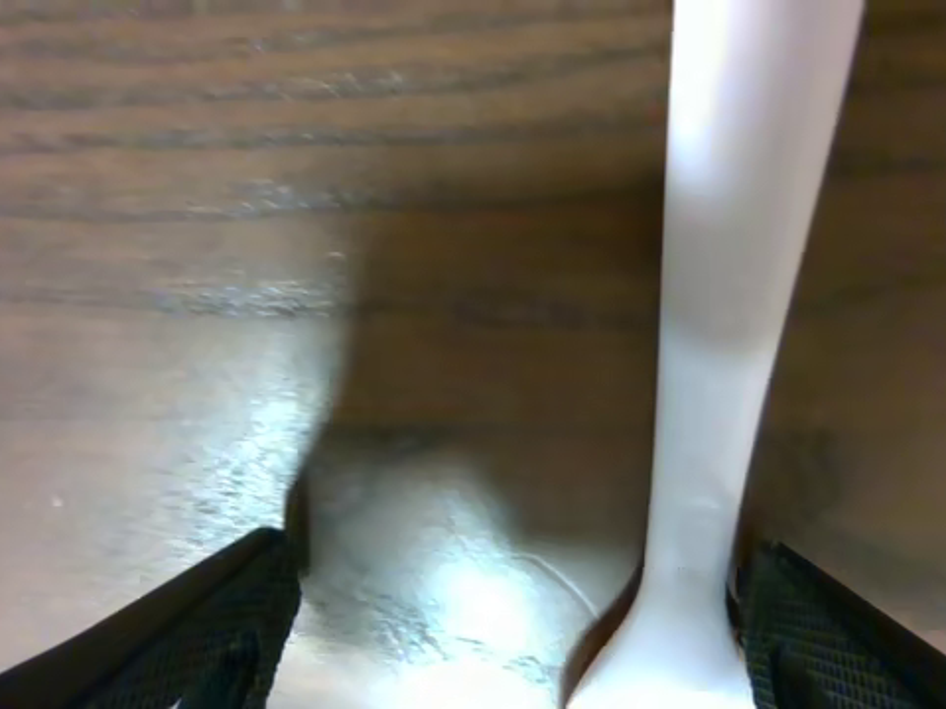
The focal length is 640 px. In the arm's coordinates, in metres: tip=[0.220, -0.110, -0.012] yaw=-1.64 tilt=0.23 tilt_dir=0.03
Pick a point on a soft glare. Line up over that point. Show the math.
Soft glare: at (460, 589)
Going straight down, the gripper lands at: (512, 568)
Error right in the picture ≈ -0.009 m
Error up in the picture ≈ -0.005 m
Picture right, in the arm's axes = (cos(yaw), sin(yaw)) = (cos(-1.64), sin(-1.64)) = (-0.069, -0.998)
Picture up, in the arm's axes = (-sin(yaw), cos(yaw)) = (0.998, -0.069)
Move = error right × picture right + error up × picture up = -0.009 × (-0.069, -0.998) + (-0.005) × (0.998, -0.069) = (-0.004, 0.009) m
Goal = tip + move = (0.220, -0.110) + (-0.004, 0.009) = (0.216, -0.101) m
Distance to move = √((-0.004)² + 0.009²) = 0.010 m
Lined up to begin with (within 0.02 m)? 0.010 < 0.02, so yes
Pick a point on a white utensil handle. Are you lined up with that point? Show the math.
White utensil handle: at (736, 235)
Going straight down, the gripper lands at: (512, 568)
Error right in the picture ≈ 0.030 m
Error up in the picture ≈ 0.051 m
Picture right, in the arm's axes = (cos(yaw), sin(yaw)) = (cos(-1.64), sin(-1.64)) = (-0.069, -0.998)
Picture up, in the arm's axes = (-sin(yaw), cos(yaw)) = (0.998, -0.069)
Move = error right × picture right + error up × picture up = 0.030 × (-0.069, -0.998) + 0.051 × (0.998, -0.069) = (0.049, -0.033) m
Goal = tip + move = (0.220, -0.110) + (0.049, -0.033) = (0.269, -0.143) m
Distance to move = √(0.049² + (-0.033)²) = 0.059 m
Lined up (within 0.02 m)? 0.059 ≥ 0.02, so no
